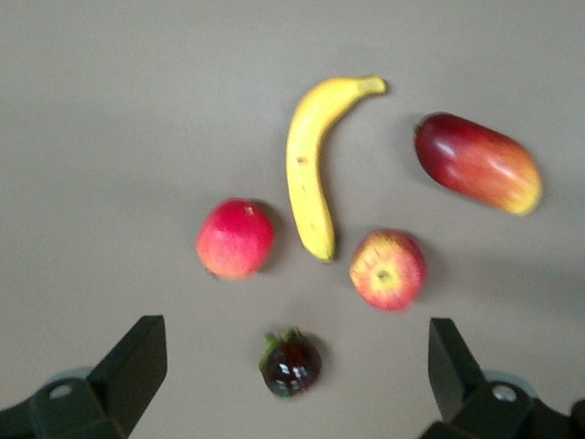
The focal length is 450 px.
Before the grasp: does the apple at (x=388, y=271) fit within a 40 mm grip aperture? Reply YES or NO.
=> NO
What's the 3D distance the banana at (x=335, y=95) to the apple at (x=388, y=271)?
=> 171 mm
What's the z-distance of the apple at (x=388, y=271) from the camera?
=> 397 mm
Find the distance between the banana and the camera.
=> 429 mm
